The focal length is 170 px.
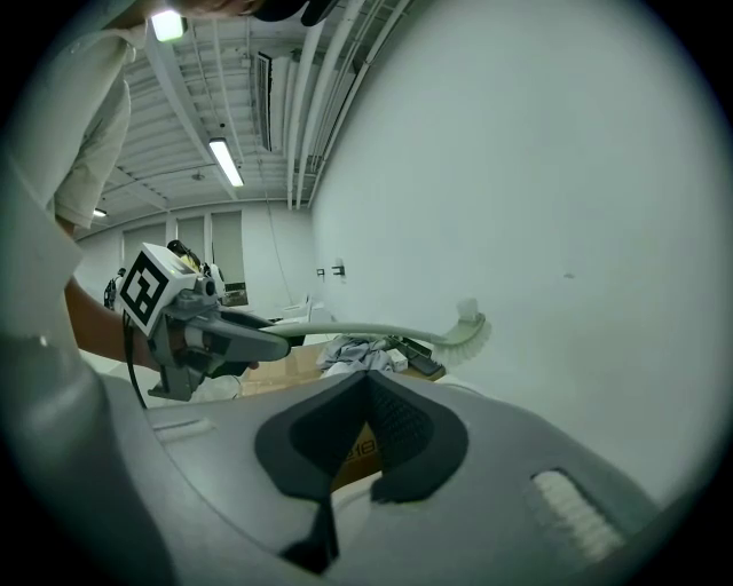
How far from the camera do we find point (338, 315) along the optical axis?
6.946 feet

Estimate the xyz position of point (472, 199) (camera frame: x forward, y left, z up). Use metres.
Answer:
(0.446, -0.328, 0.276)

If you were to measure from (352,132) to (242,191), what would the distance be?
2.943 m

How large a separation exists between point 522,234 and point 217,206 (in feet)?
15.780

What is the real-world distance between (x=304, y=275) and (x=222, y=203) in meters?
2.516

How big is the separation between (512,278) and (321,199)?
2654 mm

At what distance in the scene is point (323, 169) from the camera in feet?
6.909

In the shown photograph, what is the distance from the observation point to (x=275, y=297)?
3.458 metres

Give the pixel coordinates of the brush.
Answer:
(465, 333)

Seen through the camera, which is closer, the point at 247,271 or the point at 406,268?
the point at 406,268

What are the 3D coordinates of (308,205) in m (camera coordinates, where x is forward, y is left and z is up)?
(3.388, 1.200, 1.802)

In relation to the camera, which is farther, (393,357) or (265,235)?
(265,235)

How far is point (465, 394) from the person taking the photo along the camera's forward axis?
0.069m

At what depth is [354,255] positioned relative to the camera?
4.644ft

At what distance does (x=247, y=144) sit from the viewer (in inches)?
64.49

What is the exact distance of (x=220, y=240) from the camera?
306.4 cm

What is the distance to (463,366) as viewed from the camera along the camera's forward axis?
0.543 meters

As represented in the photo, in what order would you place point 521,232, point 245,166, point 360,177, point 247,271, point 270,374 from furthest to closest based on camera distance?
point 247,271, point 245,166, point 360,177, point 270,374, point 521,232
